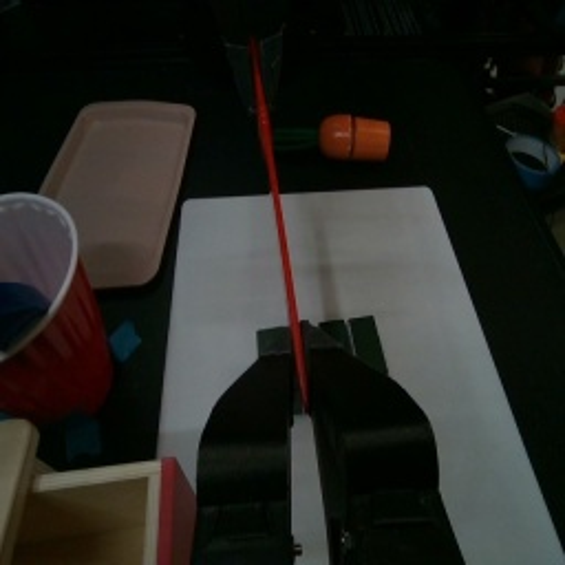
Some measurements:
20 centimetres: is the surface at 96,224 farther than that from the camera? Yes
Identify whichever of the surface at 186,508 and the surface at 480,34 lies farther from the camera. The surface at 480,34
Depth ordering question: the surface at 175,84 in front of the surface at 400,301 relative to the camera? No
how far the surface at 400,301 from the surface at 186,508 20.2 centimetres
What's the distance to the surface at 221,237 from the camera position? 31.7 centimetres
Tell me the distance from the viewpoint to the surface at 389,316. 27.9 centimetres
